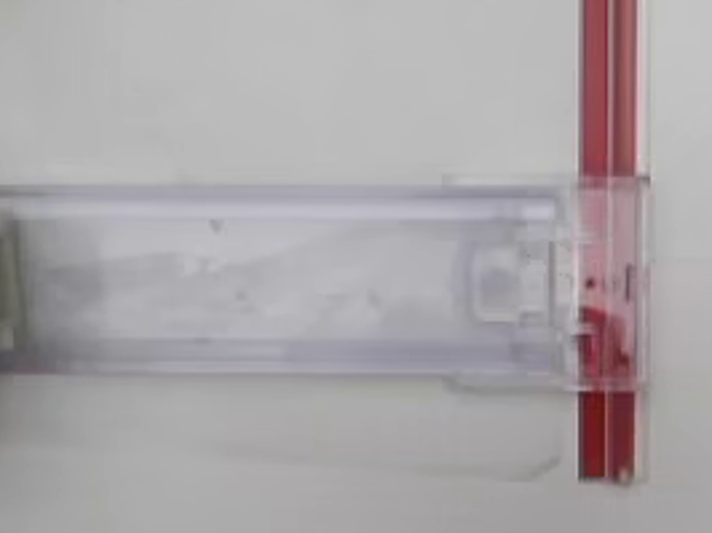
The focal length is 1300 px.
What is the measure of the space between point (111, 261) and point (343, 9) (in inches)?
2.48

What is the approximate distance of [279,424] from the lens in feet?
0.81

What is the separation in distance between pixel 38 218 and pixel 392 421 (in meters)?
0.07

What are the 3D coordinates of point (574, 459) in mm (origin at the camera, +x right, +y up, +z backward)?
(40, -36, -238)

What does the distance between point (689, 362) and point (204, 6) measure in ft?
0.36

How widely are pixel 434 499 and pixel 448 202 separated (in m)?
0.06

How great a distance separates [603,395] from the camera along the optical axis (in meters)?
0.24

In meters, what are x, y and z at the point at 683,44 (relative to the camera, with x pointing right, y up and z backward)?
(0.058, 0.040, -0.231)

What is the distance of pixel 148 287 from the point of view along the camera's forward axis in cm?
24.7

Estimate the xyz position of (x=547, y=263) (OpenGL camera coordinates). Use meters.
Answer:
(0.035, 0.001, -0.236)

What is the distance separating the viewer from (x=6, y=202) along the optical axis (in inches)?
9.81

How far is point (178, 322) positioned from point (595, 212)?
80 mm

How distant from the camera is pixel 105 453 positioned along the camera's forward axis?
9.87 inches

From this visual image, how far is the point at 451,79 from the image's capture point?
0.777 ft

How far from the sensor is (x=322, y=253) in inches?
9.53

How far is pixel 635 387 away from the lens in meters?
0.23

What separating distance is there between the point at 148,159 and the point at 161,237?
0.56 inches

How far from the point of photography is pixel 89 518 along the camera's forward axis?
0.25 m
